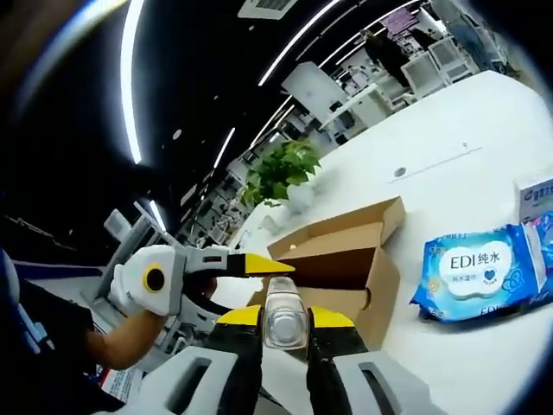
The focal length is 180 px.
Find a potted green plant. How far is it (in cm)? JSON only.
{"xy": [277, 179], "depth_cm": 68.7}
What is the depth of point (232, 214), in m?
5.78
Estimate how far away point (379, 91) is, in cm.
223.7
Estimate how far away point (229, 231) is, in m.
5.54
